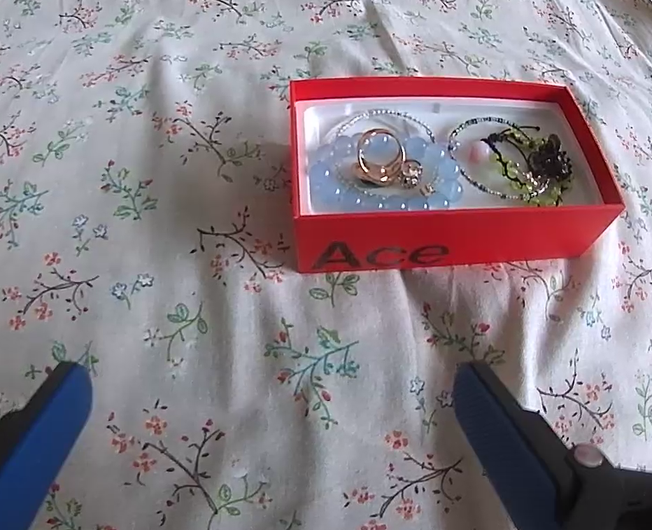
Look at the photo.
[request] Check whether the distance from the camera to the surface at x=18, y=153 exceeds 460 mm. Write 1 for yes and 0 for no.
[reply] 0
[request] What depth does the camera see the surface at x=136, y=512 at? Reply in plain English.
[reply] 162 mm or so.
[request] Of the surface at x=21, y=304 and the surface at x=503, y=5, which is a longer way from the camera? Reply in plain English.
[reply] The more distant is the surface at x=503, y=5.
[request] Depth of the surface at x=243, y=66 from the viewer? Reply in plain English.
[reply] Approximately 304 mm.
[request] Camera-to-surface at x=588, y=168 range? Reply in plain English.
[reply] Roughly 217 mm.
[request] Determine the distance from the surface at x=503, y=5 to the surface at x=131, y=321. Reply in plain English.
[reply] It comes to 465 mm.
